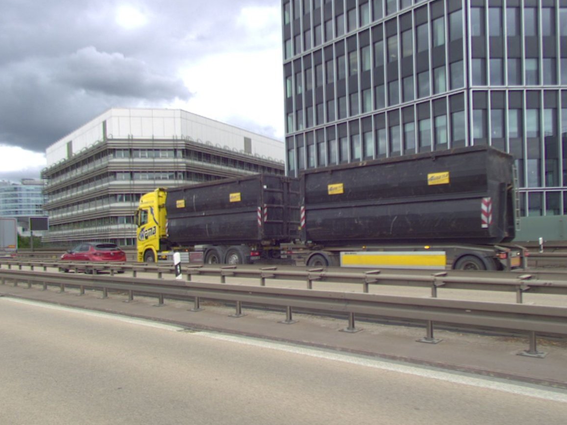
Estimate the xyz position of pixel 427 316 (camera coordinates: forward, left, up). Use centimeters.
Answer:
(636, -188, -132)

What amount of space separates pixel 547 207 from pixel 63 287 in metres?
13.7

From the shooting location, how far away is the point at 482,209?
43.6 feet

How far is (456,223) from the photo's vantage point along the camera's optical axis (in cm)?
1370

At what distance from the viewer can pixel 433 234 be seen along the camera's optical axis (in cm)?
1445

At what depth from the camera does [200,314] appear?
9.95 metres

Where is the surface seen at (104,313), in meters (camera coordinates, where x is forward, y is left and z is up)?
(11.15, 4.09, -2.24)

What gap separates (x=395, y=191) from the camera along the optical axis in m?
15.0

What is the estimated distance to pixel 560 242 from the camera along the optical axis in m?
13.4

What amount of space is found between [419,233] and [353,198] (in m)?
2.55

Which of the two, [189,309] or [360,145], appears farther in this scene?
[360,145]

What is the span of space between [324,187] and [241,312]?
10.1 m

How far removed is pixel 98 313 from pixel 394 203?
8805mm

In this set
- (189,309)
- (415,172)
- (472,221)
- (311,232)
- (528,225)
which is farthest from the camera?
(311,232)

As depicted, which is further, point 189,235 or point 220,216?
point 189,235

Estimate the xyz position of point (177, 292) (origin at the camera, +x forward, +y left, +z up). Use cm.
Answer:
(1017, 220, -163)

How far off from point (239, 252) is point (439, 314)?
1379cm

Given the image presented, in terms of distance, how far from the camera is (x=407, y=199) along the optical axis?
48.2 feet

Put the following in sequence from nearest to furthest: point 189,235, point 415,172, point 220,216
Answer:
point 415,172 < point 220,216 < point 189,235

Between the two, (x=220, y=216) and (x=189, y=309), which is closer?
(x=189, y=309)

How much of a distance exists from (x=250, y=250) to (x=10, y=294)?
8572 millimetres

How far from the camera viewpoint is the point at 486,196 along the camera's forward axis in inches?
523

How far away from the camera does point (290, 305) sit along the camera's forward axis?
804 cm
